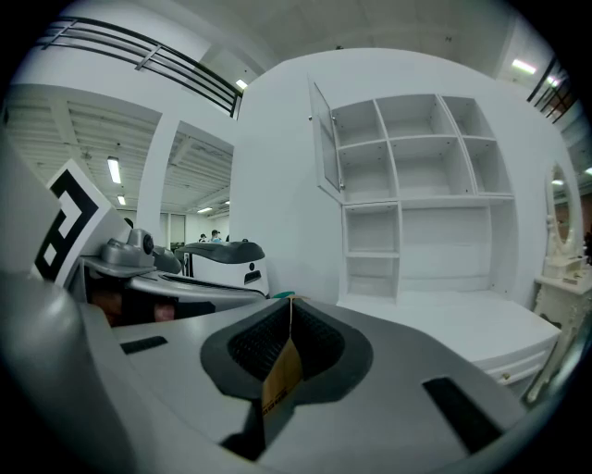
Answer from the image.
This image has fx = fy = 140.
Quick one: depth of the spot at [383, 303] (metres)? Number only.
Answer: 0.586
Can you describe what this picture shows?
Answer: A wide-angle view past a grey gripper shows a white desk with a shelving unit against a white wall, with a white dressing table to the right and a large bright indoor space beyond.
distance from camera to the spot at [191, 232] (metres)? Number only.
Answer: 5.245
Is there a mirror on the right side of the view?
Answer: Yes, there is an oval mirror in a white frame on the right.
The spot at [413, 213] — depth (metres)? Number only.
Answer: 0.679
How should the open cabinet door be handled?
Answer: Push it gently by its frame and swing it slowly on its hinges until it shuts.
Compare the depth of the spot at [279, 249] and the door at [326, 140]. Which is farther?
Answer: spot at [279, 249]
